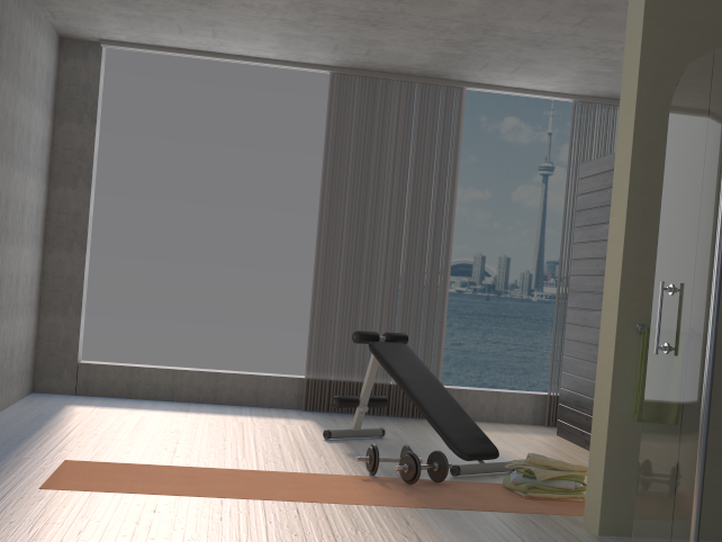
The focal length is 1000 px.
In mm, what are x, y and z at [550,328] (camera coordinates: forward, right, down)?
(37109, 7098, 2171)

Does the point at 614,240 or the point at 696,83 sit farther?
the point at 614,240

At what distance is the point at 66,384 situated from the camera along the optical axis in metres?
7.84

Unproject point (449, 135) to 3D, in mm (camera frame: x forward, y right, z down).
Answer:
(8175, 723, -1105)

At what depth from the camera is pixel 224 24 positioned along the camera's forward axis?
6.96 m

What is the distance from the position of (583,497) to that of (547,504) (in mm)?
245

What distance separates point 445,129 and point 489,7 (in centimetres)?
221

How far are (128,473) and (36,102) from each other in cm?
326

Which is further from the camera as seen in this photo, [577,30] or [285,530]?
[577,30]

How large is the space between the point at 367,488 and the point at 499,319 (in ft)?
109

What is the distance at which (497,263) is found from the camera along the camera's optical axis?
125 ft

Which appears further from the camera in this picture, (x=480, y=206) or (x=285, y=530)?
(x=480, y=206)

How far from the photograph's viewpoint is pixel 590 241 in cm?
742

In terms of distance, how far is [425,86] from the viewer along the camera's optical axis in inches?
321

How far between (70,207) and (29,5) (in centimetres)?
171

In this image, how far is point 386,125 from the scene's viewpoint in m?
8.10

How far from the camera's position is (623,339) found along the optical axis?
14.8ft

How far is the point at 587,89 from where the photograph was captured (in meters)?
8.00

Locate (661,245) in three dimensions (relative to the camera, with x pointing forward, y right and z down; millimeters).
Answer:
(4159, 1263, -106)

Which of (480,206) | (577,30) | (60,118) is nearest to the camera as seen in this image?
(577,30)

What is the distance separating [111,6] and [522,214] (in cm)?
3193

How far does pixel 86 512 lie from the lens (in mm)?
4188

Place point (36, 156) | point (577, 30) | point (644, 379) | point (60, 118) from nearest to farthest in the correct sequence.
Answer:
point (644, 379)
point (577, 30)
point (36, 156)
point (60, 118)
